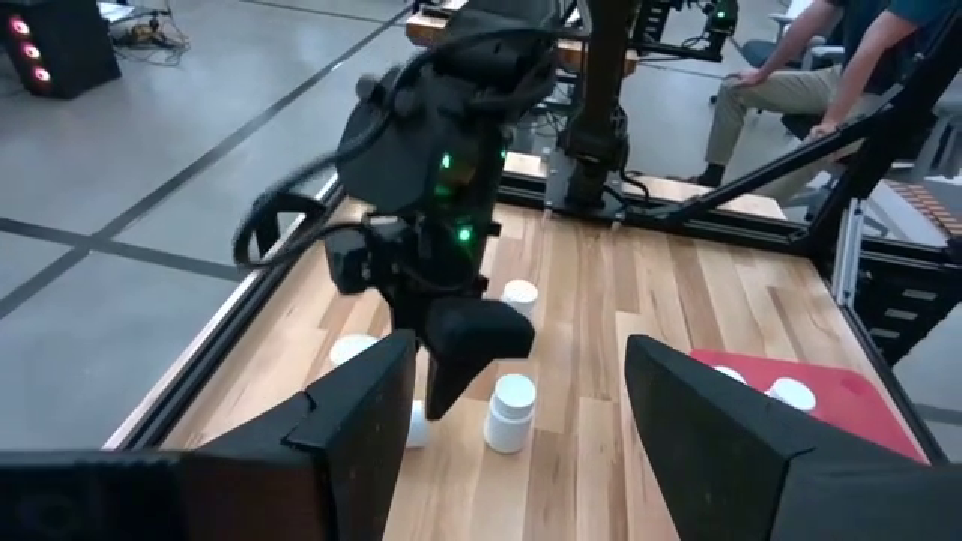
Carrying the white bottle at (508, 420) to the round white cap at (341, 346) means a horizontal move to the left in the frame.
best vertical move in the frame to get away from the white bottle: up
